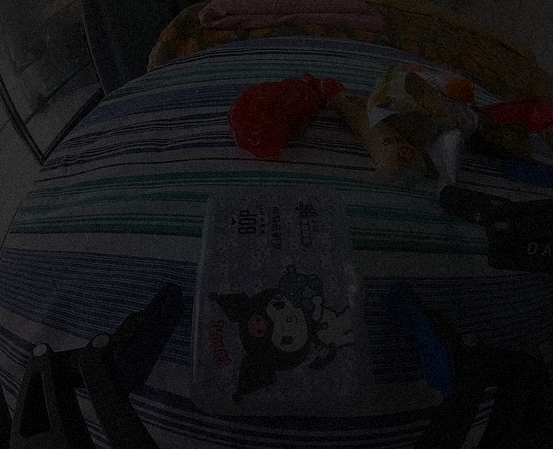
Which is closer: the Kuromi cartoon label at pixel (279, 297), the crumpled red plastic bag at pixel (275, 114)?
The Kuromi cartoon label
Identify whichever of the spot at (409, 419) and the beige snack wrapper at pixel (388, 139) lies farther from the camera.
The beige snack wrapper at pixel (388, 139)
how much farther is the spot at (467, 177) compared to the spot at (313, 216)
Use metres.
0.057 meters
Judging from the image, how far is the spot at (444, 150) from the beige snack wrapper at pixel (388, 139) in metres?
0.040 meters
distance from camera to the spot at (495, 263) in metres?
0.083 meters
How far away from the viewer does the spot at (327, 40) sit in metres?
0.338 meters
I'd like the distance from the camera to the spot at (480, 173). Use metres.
0.159 meters
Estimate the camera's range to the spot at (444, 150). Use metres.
0.134 meters
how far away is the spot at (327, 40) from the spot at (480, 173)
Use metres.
0.332 meters
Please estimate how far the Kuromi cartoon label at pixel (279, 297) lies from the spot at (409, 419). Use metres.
0.084 meters
